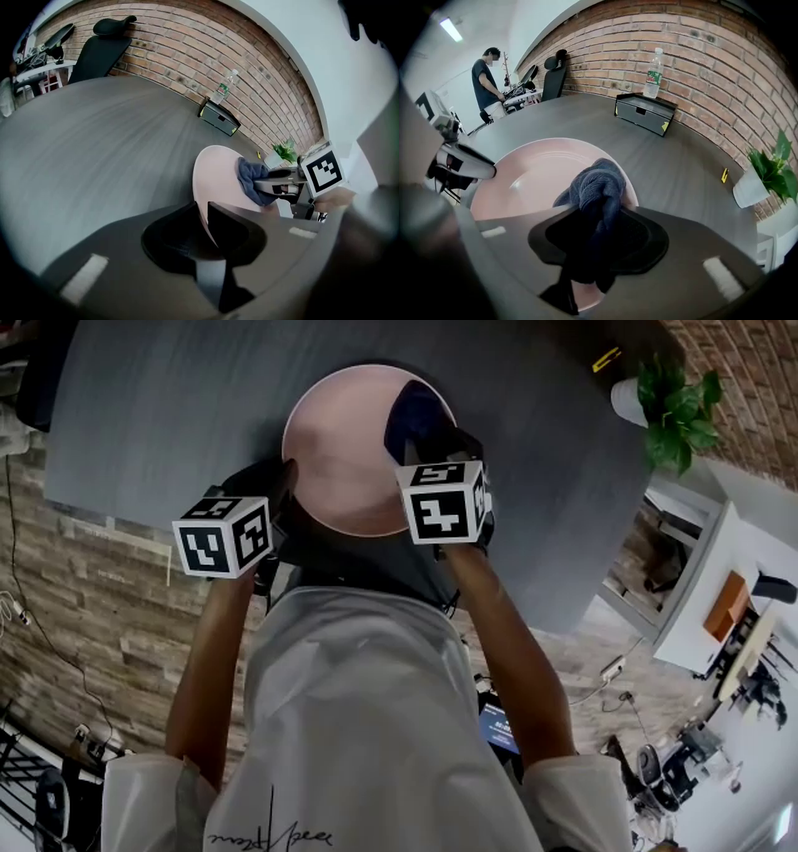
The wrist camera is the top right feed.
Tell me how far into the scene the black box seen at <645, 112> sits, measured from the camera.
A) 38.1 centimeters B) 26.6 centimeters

B

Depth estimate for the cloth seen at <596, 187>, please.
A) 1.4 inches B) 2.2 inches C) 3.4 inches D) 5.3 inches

C

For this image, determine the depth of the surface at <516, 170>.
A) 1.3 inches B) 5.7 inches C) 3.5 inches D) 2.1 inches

B

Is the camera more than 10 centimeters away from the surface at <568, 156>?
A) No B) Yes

B

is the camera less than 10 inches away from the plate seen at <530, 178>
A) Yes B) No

A

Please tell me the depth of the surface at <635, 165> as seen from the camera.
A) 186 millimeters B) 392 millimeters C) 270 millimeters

A

